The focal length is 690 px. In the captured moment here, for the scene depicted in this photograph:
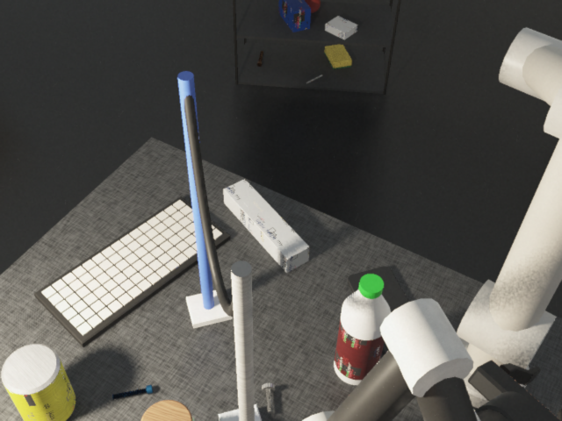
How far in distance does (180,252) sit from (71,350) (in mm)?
231

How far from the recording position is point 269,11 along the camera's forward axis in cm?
241.7

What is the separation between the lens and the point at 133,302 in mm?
1081

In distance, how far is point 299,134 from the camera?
7.503 feet

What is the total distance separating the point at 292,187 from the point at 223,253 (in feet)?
3.199

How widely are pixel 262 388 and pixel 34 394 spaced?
1.004 ft

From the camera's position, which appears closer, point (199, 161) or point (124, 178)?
point (199, 161)

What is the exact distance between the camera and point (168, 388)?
39.28 inches

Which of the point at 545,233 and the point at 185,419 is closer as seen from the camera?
the point at 545,233

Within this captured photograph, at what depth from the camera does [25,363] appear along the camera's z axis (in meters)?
0.898

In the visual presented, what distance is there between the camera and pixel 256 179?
2143 mm

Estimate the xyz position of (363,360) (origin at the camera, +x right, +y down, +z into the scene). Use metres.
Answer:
(0.114, 0.206, 0.955)

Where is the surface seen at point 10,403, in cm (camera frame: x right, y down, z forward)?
(-38.2, 27.3, 97.8)

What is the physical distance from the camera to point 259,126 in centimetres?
231.0

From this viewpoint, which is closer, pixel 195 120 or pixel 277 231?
pixel 195 120

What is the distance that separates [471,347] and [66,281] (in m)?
0.627

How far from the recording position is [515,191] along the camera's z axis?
212.8 centimetres
